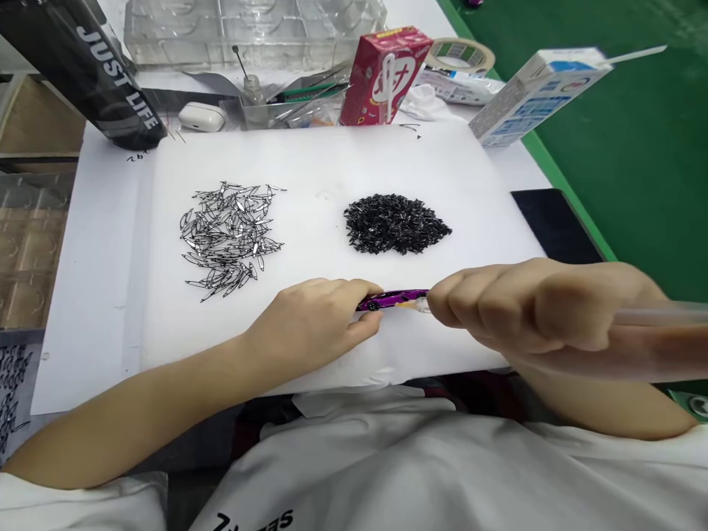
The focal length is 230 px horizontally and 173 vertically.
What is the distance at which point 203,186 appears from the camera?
0.229m

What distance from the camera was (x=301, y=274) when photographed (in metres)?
0.225

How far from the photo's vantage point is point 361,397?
1.007ft

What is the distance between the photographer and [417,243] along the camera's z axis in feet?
0.876

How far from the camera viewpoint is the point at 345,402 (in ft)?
0.950

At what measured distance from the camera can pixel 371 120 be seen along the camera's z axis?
1.056 ft

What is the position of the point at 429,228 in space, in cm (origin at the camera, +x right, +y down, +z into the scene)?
(7.5, -5.2, 27.7)

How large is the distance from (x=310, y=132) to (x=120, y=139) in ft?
0.795

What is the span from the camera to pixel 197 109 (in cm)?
26.0

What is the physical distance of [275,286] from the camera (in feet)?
0.699

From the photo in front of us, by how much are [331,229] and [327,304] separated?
0.436 feet

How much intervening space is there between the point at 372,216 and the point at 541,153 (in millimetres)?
316

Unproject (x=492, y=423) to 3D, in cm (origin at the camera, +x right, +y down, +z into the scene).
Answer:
(12.9, 20.7, 27.0)

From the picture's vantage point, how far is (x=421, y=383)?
374mm

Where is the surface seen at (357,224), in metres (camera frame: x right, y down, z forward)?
(0.001, -0.059, 0.257)

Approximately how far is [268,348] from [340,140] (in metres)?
0.328

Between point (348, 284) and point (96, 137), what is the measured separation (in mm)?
407
